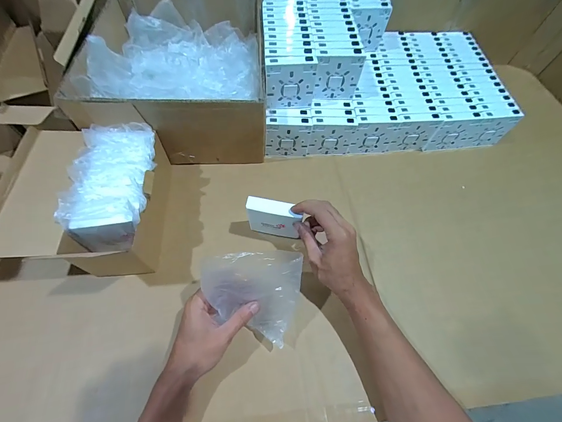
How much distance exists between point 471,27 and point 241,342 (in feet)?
2.948

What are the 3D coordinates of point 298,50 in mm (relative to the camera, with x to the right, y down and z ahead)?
(29, -269, 446)

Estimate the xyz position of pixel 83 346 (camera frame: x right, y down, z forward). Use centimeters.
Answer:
(-27.9, 19.1, 37.6)

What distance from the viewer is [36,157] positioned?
41.0 cm

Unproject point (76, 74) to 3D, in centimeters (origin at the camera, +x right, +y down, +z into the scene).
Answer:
(-32.1, -21.4, 41.6)

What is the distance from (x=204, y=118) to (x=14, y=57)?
438mm

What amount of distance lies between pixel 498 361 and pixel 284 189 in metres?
0.432

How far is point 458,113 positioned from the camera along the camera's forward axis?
0.526 m

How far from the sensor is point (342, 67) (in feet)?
1.533

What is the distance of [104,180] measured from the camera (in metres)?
0.385

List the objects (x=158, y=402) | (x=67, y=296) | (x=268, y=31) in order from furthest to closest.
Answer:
1. (x=268, y=31)
2. (x=67, y=296)
3. (x=158, y=402)

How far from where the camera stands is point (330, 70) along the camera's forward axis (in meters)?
0.470

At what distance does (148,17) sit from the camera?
550 mm

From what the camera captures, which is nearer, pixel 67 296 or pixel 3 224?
pixel 3 224

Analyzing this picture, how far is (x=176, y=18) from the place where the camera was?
569mm

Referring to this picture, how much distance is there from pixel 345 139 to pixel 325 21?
0.218m

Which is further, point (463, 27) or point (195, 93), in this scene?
point (463, 27)

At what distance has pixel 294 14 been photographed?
49.9cm

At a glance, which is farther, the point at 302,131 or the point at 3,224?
the point at 302,131

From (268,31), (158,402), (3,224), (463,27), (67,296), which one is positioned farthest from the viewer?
(463,27)

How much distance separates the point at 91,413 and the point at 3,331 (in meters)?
0.179

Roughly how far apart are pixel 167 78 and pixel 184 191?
20.4 cm

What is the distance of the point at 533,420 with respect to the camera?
1.005m
